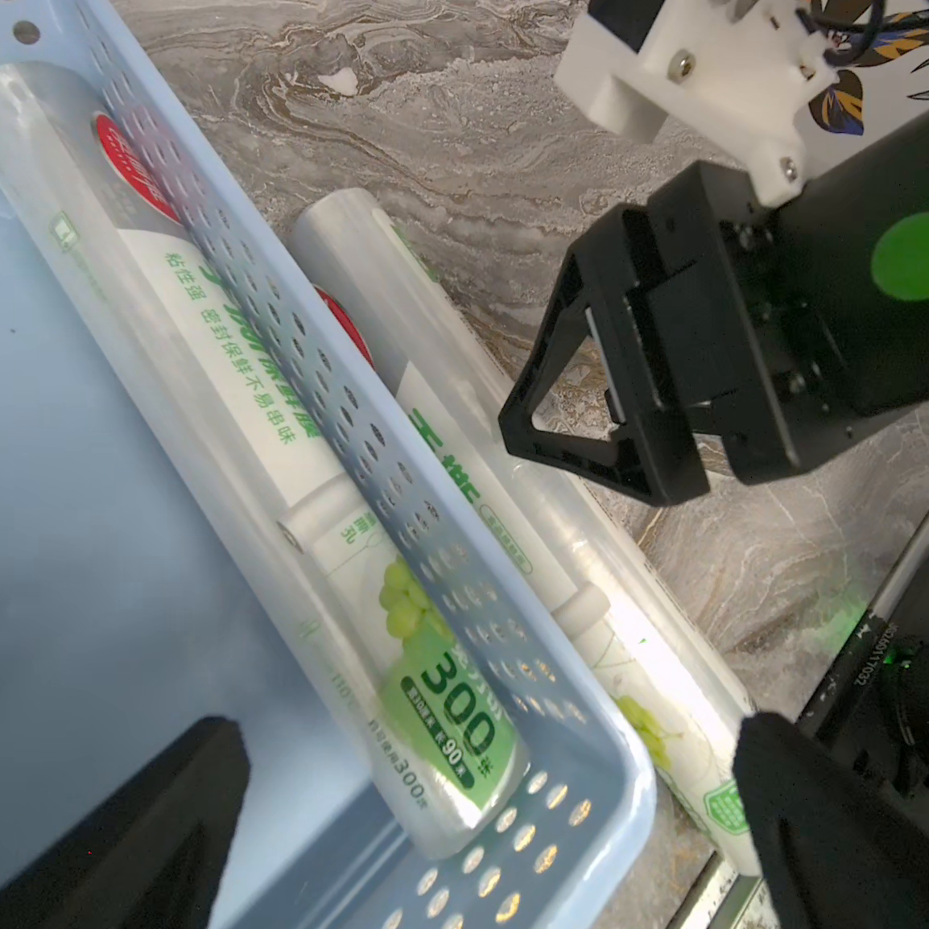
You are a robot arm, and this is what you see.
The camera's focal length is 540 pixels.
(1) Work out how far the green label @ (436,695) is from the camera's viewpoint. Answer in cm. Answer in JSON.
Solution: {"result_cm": 17.8}
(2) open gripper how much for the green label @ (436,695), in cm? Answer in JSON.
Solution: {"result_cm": 3.1}
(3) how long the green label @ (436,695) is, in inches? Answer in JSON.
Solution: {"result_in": 1.9}
